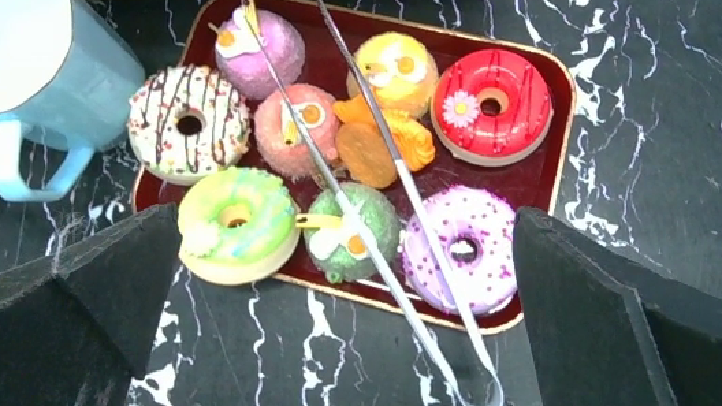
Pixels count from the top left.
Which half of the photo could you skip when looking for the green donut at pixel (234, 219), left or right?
right
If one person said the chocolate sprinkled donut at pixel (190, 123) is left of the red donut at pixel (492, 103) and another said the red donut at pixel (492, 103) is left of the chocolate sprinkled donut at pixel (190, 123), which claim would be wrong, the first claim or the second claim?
the second claim
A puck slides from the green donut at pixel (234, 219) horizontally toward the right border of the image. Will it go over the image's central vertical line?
yes
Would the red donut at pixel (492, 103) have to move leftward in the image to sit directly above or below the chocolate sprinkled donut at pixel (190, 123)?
yes
